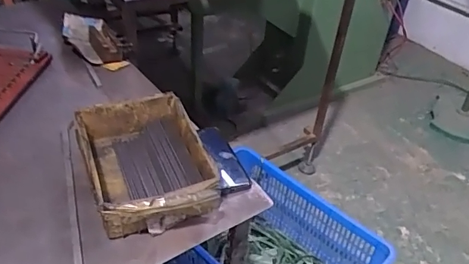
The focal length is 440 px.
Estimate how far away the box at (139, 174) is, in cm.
71.6
